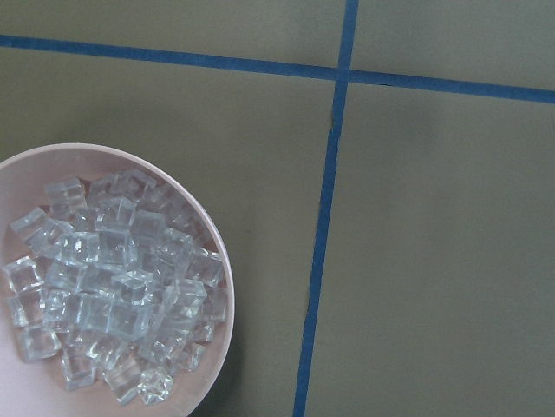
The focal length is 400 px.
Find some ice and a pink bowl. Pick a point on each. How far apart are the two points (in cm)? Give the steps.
Ice: at (23, 274), depth ≈ 31.1 cm
Pink bowl: at (31, 387), depth ≈ 30.1 cm
Gap across the image ≈ 8.5 cm
Depth gap = 31.1 − 30.1 = 1.0 cm
Straight-line distance = √(gap across the image² + depth gap²) = √(8.5² + 1.0²) = 8.6 cm
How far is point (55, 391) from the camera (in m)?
0.31
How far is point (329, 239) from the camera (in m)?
0.34
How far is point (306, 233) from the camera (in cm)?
34.0
